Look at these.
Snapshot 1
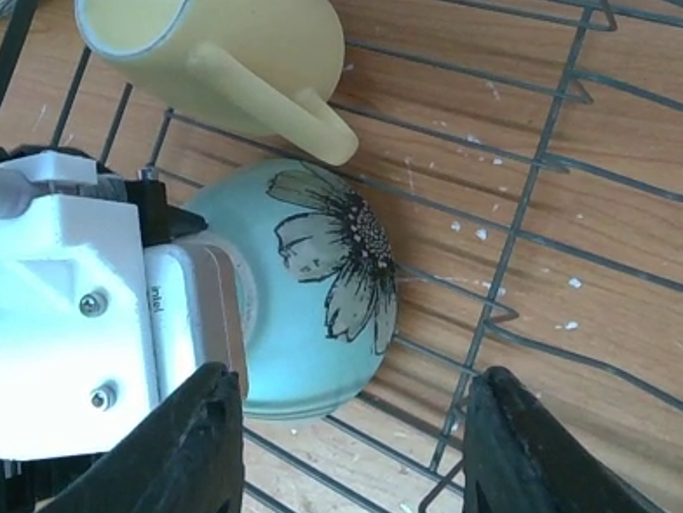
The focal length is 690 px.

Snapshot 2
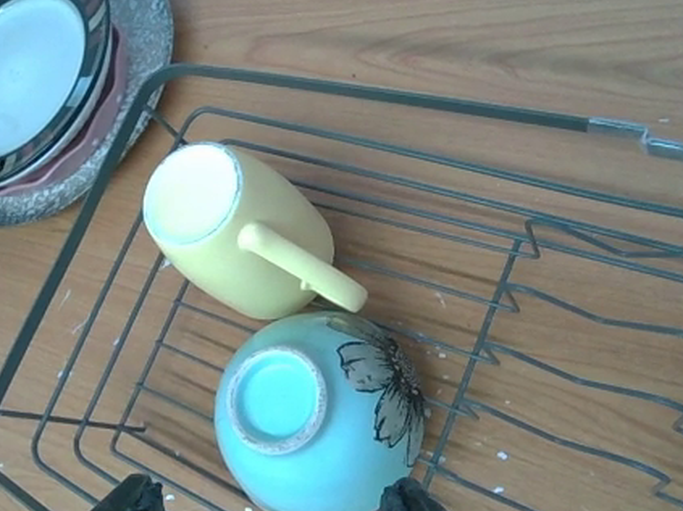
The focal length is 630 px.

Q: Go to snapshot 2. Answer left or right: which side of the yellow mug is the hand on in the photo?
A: right
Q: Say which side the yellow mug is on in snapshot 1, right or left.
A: left
